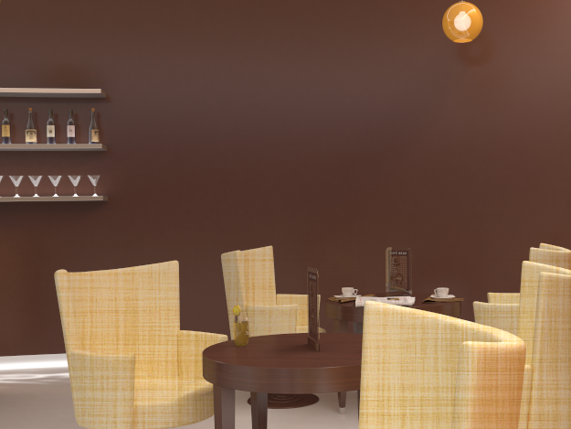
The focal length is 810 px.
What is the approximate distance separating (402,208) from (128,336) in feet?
10.6

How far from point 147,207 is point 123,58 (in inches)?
49.6

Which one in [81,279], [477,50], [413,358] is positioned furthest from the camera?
[477,50]

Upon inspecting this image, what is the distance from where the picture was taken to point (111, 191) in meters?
6.94

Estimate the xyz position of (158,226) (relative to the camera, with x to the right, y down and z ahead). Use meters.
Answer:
(-1.07, 0.10, 6.94)

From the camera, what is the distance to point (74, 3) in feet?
22.7

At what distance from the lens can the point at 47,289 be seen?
6902 millimetres

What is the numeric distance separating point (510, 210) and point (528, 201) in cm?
16

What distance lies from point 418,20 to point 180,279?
2928 millimetres

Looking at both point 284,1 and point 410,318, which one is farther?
point 284,1

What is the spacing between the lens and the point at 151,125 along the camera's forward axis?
22.8 ft

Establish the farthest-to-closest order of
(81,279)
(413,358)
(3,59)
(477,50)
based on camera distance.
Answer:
1. (3,59)
2. (477,50)
3. (81,279)
4. (413,358)

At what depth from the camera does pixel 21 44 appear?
6881 millimetres

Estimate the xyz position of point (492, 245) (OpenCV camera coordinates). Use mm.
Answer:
(1663, 249, 6400)

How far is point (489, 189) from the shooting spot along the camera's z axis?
6.41 metres

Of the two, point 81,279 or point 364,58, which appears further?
point 364,58

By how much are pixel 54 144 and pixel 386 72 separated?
2758 mm

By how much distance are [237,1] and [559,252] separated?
3548 millimetres

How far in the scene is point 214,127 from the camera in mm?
6916

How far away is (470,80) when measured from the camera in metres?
6.45

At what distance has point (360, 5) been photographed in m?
6.70

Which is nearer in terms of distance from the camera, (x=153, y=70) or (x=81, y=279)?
(x=81, y=279)

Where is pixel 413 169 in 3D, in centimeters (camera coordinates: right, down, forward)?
(105, -37, 659)
